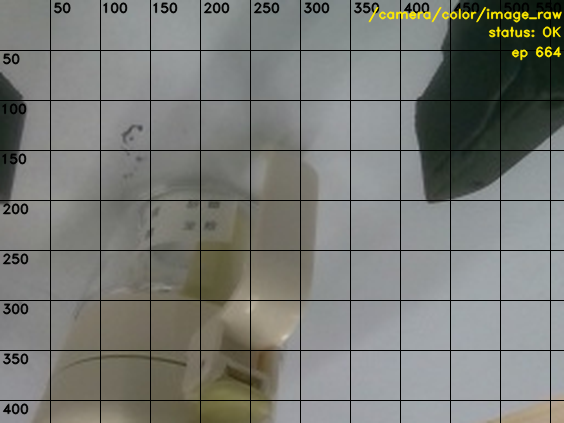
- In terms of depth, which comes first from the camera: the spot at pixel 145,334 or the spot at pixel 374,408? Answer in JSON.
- {"estimate": "spot at pixel 145,334"}
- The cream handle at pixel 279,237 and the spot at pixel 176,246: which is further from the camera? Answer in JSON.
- {"estimate": "spot at pixel 176,246"}
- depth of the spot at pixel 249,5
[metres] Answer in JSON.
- {"estimate_m": 0.166}
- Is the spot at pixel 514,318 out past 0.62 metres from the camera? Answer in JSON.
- {"estimate": false}
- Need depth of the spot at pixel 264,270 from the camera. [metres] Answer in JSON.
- {"estimate_m": 0.140}
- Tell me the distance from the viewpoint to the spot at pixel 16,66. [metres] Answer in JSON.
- {"estimate_m": 0.184}
